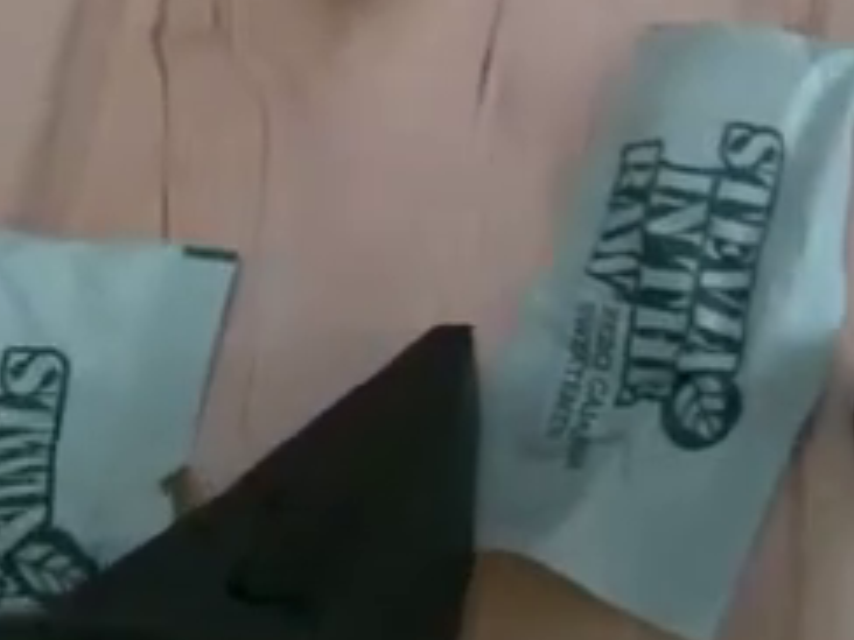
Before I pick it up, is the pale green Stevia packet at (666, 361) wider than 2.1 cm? Yes.
